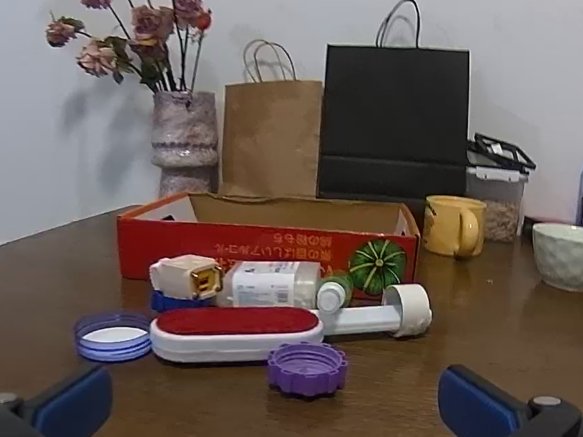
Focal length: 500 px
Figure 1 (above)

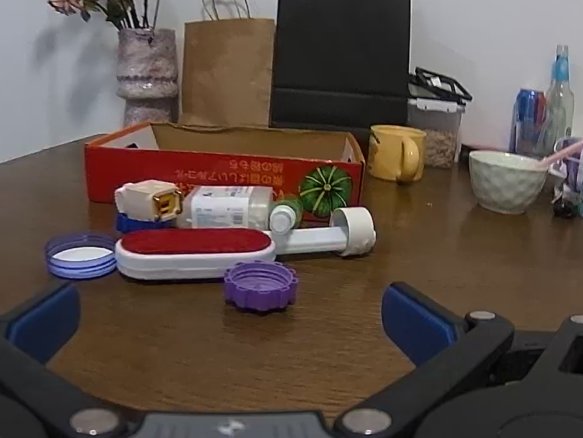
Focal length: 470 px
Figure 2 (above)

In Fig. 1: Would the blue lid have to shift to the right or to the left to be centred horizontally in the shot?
Right.
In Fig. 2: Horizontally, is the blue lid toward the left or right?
Left.
